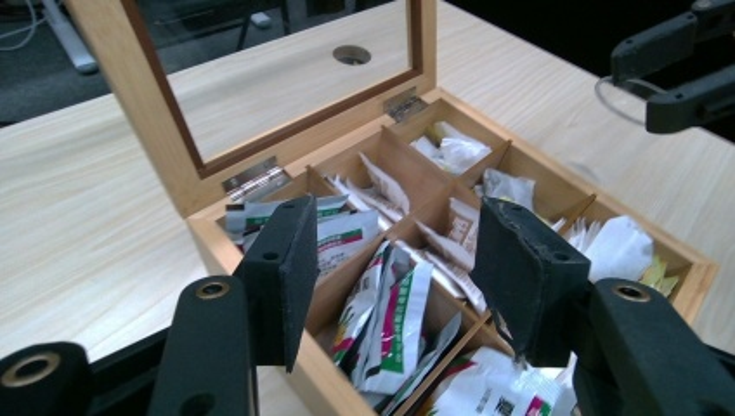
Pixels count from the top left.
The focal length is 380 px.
real length of the metal hinge at (264, 177)? Report lengths in meters. Number only. 0.034
Ignore everything else; how wide is the metal hinge at (264, 177)? Report lengths in meters. Number only. 0.018
How far is the metal hinge at (264, 177) located from the box at (279, 153)? Report lengths in meters. Number only. 0.019
